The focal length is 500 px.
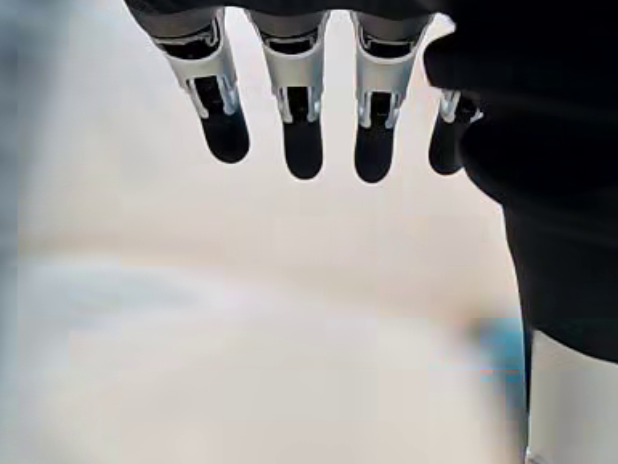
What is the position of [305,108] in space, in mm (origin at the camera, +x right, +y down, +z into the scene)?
(-1, -38, 161)

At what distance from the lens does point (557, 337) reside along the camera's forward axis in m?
0.067

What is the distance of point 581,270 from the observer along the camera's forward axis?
0.198 ft

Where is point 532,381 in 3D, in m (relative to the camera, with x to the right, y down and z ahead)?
(0.036, 0.024, 0.077)

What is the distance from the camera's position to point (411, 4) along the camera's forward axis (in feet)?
0.297

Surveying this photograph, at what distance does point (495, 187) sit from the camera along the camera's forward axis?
0.217 feet

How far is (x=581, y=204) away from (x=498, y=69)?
0.059ft

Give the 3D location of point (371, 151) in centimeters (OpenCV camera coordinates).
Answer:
(2.1, -2.6, 16.7)

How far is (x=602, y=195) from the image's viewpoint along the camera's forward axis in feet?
0.179

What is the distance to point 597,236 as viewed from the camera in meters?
0.058

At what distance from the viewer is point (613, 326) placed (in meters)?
0.060

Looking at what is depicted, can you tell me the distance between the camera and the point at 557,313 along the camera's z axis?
6.6 centimetres

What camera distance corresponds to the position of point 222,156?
174 mm
